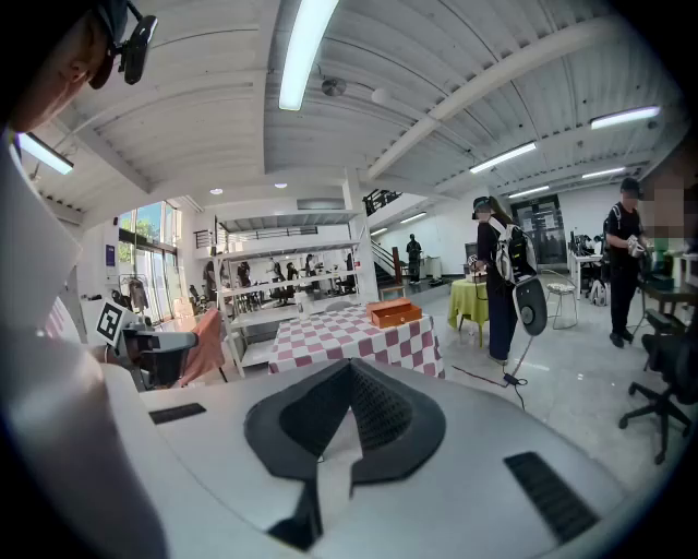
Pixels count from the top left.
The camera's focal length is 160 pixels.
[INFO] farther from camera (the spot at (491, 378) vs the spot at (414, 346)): spot at (491, 378)
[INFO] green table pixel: (471, 300)
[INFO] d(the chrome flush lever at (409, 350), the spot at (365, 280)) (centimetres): not found
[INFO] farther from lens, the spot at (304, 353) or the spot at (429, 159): spot at (429, 159)
